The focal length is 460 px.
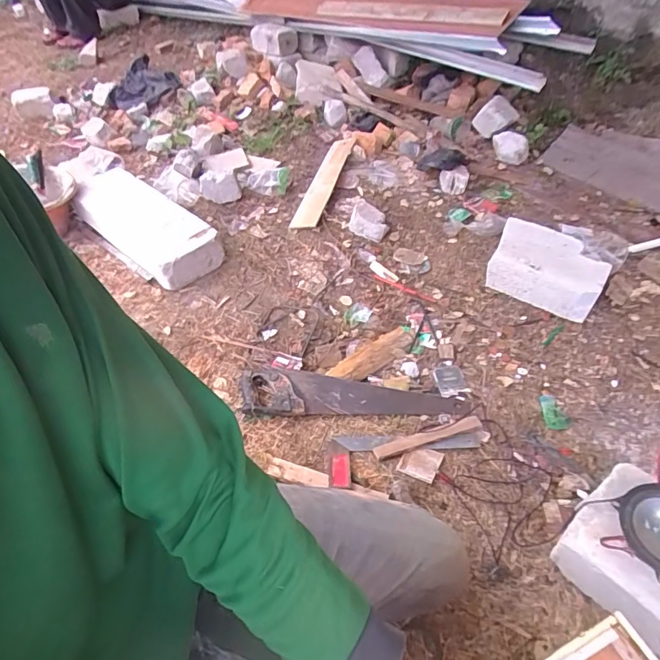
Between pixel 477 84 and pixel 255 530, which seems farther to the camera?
pixel 477 84

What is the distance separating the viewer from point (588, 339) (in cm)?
109.9

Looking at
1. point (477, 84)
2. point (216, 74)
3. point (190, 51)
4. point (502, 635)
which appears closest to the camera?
point (502, 635)

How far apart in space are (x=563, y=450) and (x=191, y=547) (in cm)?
79.4

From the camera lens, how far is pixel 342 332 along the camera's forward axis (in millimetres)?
1183

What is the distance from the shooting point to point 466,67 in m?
1.578

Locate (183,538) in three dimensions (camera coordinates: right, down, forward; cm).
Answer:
(-11.4, 16.2, 35.6)

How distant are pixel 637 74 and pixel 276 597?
1835mm

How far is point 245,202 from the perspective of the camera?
5.058ft

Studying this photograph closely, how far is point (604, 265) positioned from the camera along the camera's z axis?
1.098 m

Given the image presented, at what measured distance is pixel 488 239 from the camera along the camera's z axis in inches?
52.59

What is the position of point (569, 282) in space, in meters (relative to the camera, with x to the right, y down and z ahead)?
(0.566, -0.113, 1.083)

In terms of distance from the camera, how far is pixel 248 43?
210.6 centimetres

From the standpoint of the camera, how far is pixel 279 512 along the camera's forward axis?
0.358 metres

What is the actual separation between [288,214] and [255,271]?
0.936ft

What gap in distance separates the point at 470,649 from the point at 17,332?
0.744 m

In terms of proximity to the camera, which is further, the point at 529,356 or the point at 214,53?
the point at 214,53

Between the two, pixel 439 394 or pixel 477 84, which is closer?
pixel 439 394

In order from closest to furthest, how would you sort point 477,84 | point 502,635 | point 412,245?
point 502,635
point 412,245
point 477,84

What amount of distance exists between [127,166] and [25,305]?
1662 mm

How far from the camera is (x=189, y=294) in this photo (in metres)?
1.238

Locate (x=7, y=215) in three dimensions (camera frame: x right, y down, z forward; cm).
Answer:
(-15.7, -5.6, 22.3)

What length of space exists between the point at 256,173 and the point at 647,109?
51.70 inches
